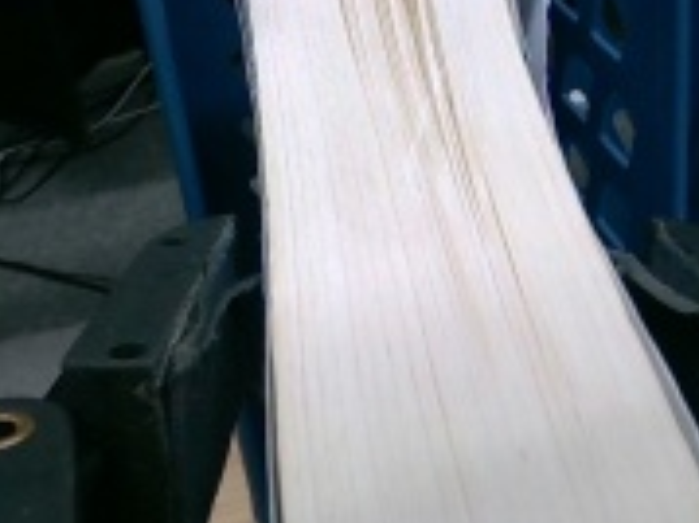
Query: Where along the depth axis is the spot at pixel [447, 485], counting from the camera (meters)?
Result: 0.080
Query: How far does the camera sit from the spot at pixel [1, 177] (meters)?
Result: 1.770
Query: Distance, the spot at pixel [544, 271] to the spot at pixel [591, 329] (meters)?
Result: 0.009
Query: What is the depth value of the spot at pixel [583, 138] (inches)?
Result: 7.0
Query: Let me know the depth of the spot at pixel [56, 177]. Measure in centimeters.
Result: 176.0
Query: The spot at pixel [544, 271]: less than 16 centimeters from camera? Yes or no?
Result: yes
